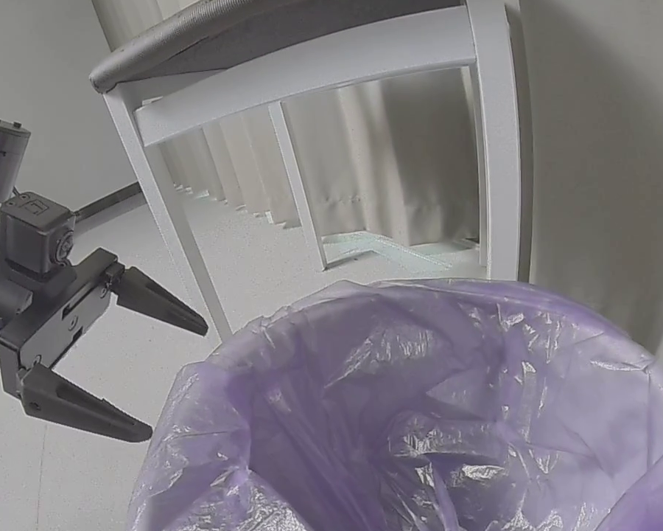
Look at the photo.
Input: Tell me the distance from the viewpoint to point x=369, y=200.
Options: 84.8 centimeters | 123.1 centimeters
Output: 84.8 centimeters
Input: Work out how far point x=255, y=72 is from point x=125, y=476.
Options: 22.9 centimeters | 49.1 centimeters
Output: 49.1 centimeters
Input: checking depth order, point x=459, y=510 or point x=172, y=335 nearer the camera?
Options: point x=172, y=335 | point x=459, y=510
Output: point x=459, y=510
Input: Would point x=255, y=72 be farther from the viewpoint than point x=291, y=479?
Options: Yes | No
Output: Yes
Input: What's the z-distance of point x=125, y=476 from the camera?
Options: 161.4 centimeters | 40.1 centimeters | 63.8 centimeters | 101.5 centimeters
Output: 40.1 centimeters
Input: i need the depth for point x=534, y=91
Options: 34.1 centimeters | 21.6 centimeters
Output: 34.1 centimeters
